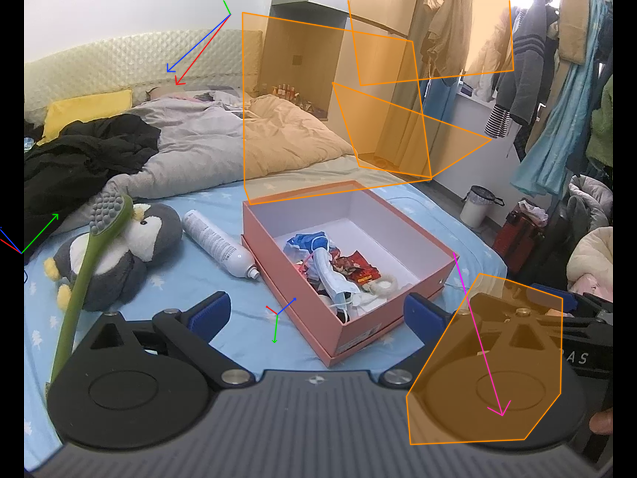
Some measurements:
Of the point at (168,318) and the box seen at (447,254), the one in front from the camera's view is the point at (168,318).
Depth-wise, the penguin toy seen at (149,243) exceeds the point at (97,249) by 8.2 centimeters.
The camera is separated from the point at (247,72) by 177.6 centimeters.
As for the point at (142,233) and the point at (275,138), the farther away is the point at (275,138).
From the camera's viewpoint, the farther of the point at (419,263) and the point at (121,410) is the point at (419,263).
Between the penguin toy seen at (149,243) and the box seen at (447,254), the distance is 58.1 centimeters.
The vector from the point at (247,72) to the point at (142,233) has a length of 179.2 centimeters.
